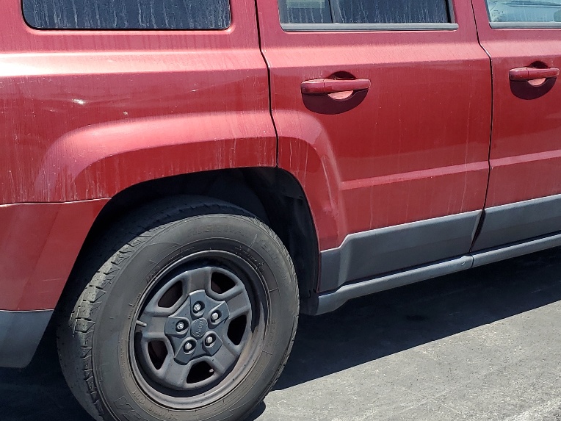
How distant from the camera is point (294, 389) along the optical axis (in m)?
3.79

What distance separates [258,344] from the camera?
340 cm

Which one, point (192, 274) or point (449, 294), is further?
point (449, 294)

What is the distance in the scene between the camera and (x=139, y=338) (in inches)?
124

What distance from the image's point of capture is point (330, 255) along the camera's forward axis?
11.5ft

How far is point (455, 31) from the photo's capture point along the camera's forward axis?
3779mm

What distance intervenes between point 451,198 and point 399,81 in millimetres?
577

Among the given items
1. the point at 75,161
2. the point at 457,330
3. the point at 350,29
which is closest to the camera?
the point at 75,161

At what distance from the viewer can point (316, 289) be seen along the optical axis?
3557 millimetres

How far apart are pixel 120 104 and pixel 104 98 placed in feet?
0.18

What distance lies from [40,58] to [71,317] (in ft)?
2.68

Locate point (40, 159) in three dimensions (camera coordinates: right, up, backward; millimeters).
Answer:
(-716, 152, -2792)

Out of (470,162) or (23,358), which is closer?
(23,358)

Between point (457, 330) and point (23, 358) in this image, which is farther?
point (457, 330)

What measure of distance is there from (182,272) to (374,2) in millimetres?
1288

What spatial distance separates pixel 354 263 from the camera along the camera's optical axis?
3.63 m

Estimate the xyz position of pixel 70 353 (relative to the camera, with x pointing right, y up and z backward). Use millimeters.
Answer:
(-667, -453, -3009)

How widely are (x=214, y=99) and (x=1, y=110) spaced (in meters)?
0.71

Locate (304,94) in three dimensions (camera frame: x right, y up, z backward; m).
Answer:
(0.08, 0.41, -3.30)

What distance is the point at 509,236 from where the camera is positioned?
4.17m

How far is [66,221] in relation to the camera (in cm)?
286

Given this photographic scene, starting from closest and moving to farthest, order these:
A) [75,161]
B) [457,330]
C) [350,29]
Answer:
[75,161] < [350,29] < [457,330]

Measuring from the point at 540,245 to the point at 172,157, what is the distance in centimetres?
205
